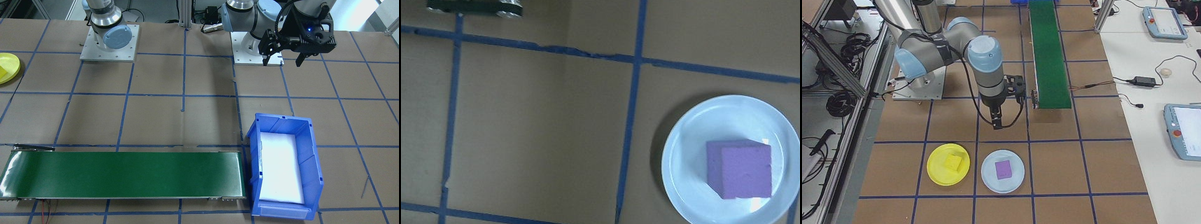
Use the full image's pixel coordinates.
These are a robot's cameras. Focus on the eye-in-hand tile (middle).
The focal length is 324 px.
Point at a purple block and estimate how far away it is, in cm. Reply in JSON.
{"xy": [739, 168], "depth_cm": 38.3}
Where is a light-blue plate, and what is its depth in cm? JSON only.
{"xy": [685, 132], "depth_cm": 44.2}
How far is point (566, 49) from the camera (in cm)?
44.3
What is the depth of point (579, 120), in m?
0.45
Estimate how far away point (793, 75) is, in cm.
44.5
